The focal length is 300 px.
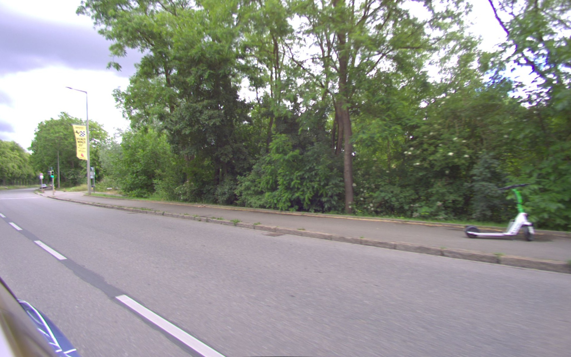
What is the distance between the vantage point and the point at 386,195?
1065 cm

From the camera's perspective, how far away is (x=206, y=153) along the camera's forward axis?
1655 centimetres

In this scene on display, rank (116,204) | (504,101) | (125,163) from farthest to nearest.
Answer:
(125,163), (116,204), (504,101)

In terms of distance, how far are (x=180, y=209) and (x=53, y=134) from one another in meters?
63.1

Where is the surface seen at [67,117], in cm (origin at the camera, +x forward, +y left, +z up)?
(6490, 4659, 1282)

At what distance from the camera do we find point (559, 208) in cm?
679

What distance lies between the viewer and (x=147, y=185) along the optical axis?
28211mm

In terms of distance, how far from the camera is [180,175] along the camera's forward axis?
69.8 feet

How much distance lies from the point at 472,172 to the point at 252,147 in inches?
451

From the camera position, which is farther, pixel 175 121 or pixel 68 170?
pixel 68 170

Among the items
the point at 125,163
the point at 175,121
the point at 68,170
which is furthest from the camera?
the point at 68,170

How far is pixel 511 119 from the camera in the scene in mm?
9262

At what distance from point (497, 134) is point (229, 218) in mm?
9192

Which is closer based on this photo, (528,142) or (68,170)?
(528,142)

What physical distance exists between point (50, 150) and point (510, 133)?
74.5m

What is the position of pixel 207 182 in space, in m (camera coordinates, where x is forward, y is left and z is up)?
(18.08, 4.47, -0.32)

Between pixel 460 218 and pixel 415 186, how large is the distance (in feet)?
5.57

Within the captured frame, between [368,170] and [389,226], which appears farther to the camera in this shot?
[368,170]

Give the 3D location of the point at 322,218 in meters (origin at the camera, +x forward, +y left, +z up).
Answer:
(10.26, -1.44, -1.37)

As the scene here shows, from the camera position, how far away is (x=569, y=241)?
5904 mm

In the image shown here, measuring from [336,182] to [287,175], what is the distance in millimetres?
1962

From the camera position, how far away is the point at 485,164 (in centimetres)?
901

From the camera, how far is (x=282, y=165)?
1259cm
